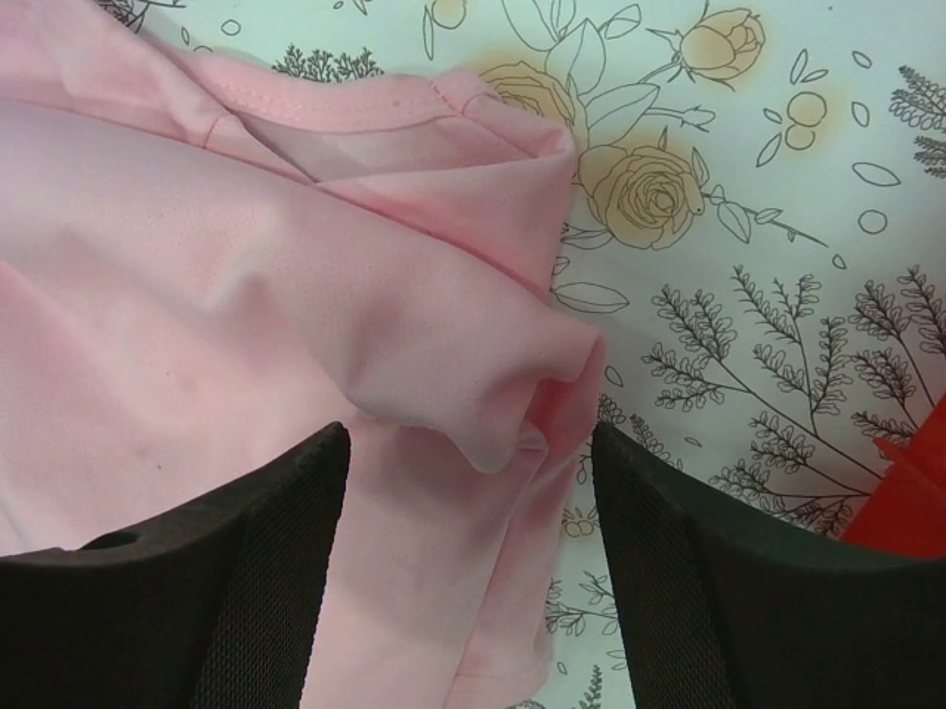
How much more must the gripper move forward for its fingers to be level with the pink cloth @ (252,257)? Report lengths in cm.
2.6

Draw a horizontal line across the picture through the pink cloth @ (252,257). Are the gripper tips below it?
yes

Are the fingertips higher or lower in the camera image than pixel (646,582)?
higher

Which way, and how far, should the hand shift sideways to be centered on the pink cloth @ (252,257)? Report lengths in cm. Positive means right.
-5.1

